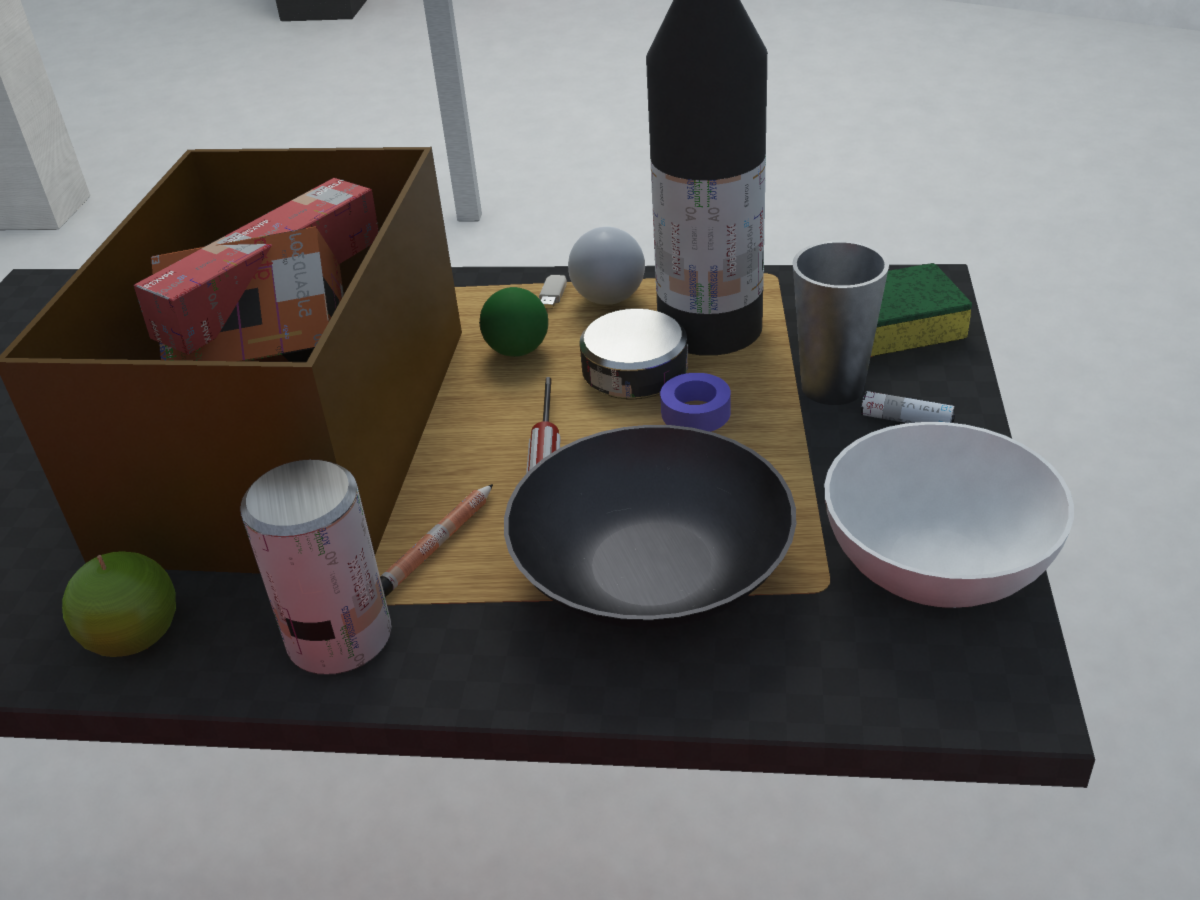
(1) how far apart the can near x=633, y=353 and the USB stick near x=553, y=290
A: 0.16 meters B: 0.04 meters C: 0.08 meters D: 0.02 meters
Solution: A
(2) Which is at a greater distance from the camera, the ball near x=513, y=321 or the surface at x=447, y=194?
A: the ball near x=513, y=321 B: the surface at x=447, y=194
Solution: B
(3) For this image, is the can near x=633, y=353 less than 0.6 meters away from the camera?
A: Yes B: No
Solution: B
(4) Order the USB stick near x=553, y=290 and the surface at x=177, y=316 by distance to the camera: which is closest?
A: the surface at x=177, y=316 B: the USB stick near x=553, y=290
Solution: A
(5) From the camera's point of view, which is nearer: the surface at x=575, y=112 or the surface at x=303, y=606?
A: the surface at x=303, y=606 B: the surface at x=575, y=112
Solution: A
